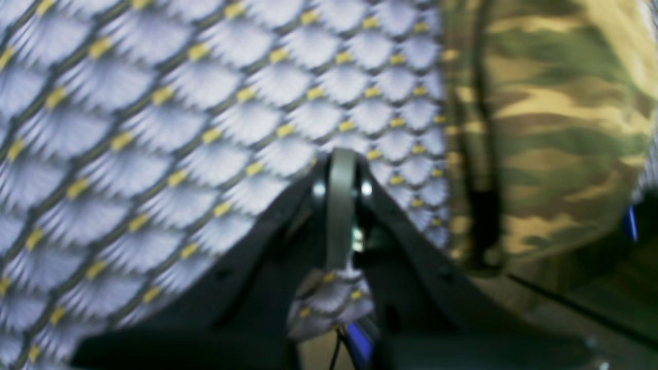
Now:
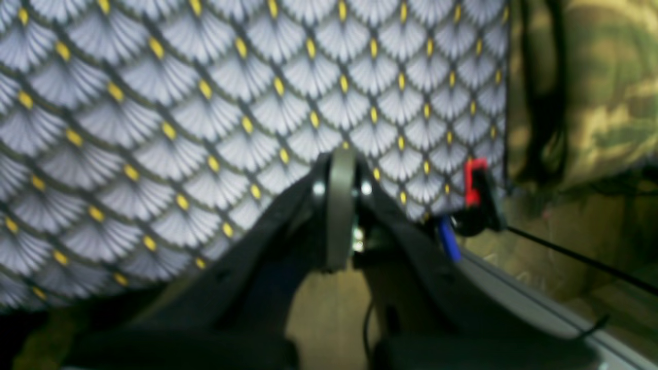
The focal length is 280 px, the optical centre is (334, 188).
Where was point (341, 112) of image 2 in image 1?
hidden
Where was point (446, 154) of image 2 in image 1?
hidden
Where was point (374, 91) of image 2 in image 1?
hidden
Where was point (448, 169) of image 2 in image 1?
hidden
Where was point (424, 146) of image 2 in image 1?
hidden
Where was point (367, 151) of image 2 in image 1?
hidden
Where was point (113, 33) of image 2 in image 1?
[28, 184]
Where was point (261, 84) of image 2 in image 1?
[200, 213]
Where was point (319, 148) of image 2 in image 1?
hidden
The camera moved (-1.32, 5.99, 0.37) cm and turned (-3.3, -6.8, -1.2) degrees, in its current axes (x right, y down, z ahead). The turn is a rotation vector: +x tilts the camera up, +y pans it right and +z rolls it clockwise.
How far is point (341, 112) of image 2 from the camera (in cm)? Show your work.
In image 1: hidden, so can't triangulate
Estimated depth ≈ 16.9 cm
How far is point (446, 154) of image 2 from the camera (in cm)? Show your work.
In image 1: hidden, so can't triangulate
Estimated depth ≈ 20.0 cm
